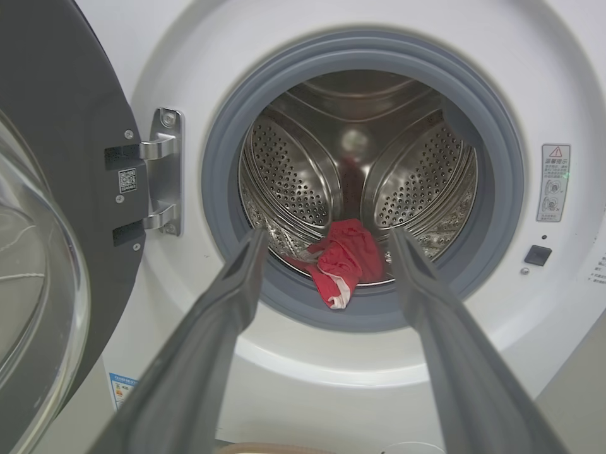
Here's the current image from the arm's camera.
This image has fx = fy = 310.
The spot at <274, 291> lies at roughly 40.4 cm from the camera.
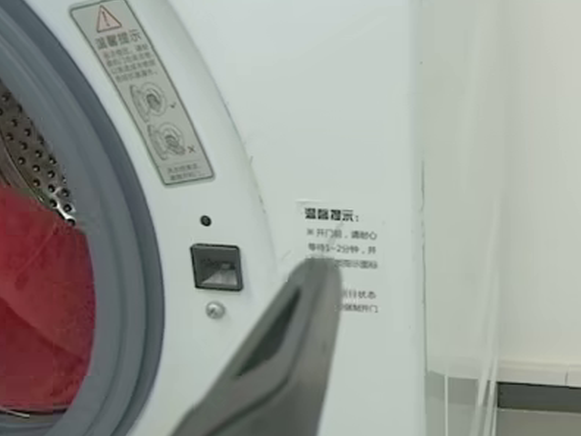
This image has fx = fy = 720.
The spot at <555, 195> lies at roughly 89.5 cm from the camera.
